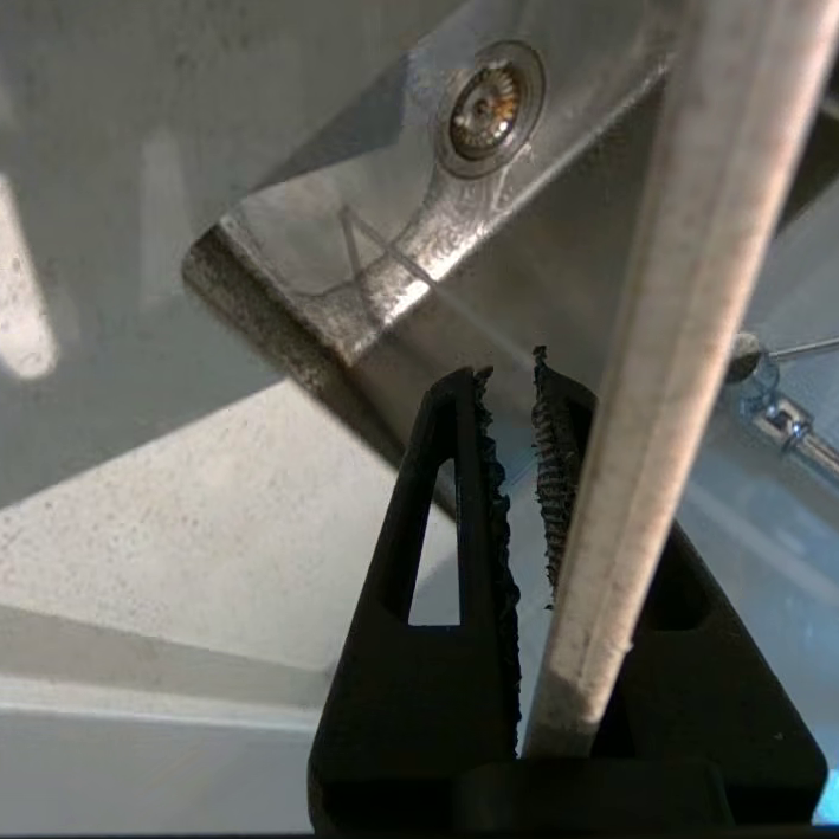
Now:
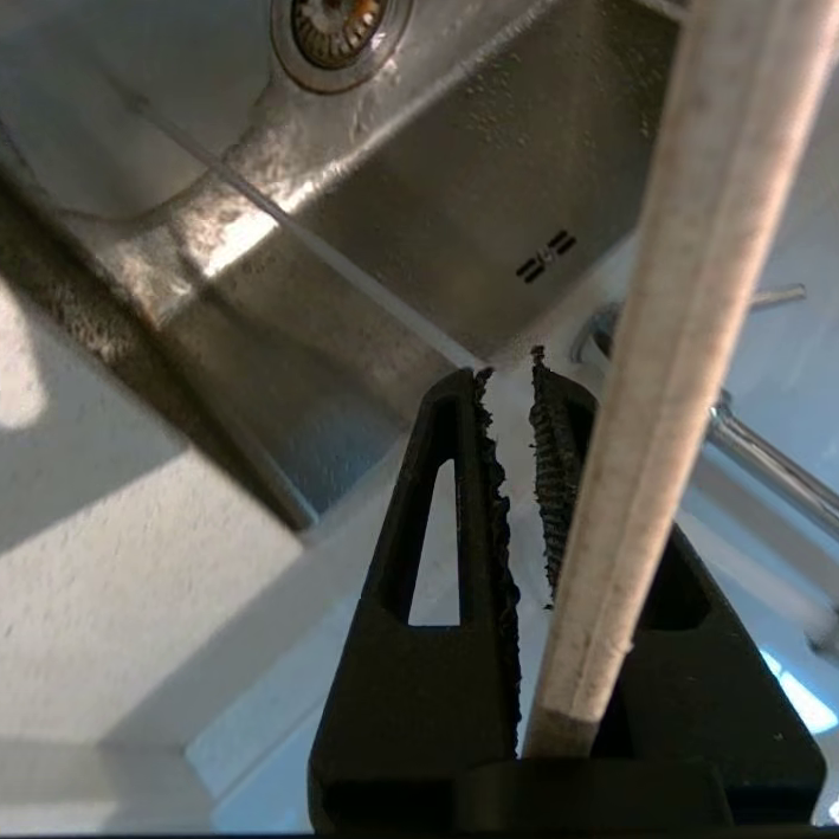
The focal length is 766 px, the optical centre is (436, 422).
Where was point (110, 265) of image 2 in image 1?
[318, 322]
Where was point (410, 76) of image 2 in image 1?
[542, 153]
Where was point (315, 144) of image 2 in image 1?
[466, 217]
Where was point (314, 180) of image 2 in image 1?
[466, 243]
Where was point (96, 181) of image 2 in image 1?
[312, 267]
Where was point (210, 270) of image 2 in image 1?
[387, 319]
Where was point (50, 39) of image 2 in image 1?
[288, 181]
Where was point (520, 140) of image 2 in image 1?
[633, 200]
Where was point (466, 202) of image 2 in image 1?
[589, 256]
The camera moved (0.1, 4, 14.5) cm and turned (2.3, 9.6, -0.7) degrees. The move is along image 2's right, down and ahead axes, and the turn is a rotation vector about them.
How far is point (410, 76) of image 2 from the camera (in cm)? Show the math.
Same point in image 1: (542, 153)
Lens distortion: small
Without the rotation = (542, 153) rotated by (-2.3, -9.6, 0.7) degrees = (415, 190)
Parallax in y = 190 - 76 = 114 px
Pixels from centre = 190 - 422 = -232 px
Depth = (focal length * move down - pixels from centre * move ahead) / parallax = (766 * 4 - (-232) * 14.5) / 114 = (3064 - (-3364)) / 114 = 6428 / 114 = 56.4 cm
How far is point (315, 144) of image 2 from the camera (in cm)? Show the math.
Same point in image 1: (466, 217)
Lens distortion: small
Without the rotation = (466, 217) rotated by (-2.3, -9.6, 0.7) degrees = (340, 248)
Parallax in y = 248 - 144 = 104 px
Pixels from centre = 248 - 422 = -174 px
Depth = (focal length * move down - pixels from centre * move ahead) / parallax = (766 * 4 - (-174) * 14.5) / 104 = (3064 - (-2523)) / 104 = 5587 / 104 = 53.7 cm
